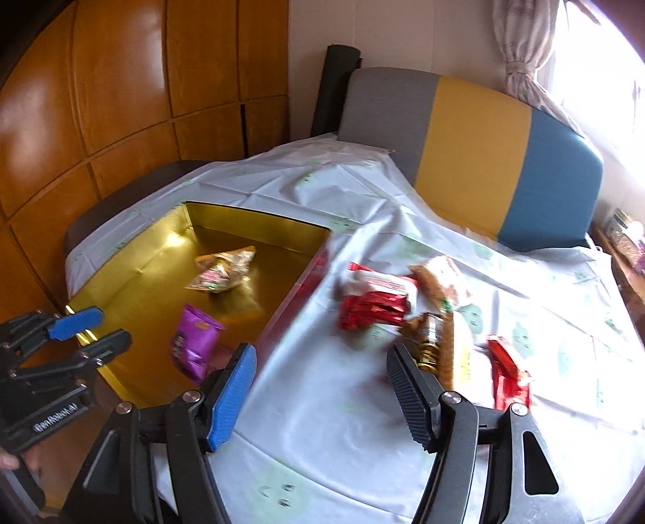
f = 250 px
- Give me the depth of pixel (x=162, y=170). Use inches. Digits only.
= 27.6
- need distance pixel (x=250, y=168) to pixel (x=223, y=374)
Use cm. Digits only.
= 62.6
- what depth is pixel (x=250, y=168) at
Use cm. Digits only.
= 59.3
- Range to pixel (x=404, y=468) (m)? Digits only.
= 0.156
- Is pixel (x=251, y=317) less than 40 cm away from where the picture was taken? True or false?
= True
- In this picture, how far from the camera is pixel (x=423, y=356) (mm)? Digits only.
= 193
